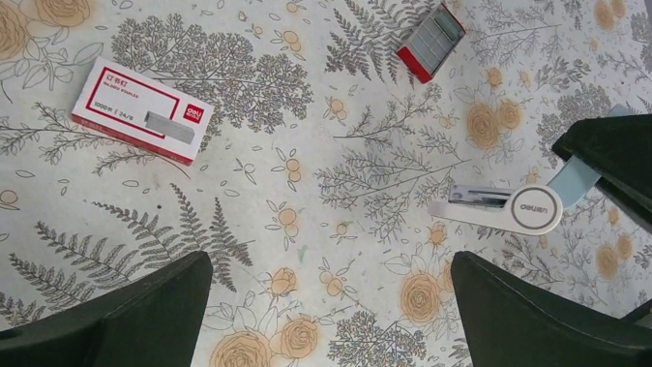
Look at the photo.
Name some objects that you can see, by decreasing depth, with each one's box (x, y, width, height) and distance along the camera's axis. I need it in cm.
small red box: [396, 4, 69, 79]; 36.6 cm
red white staple box: [72, 58, 142, 107]; 23.6 cm

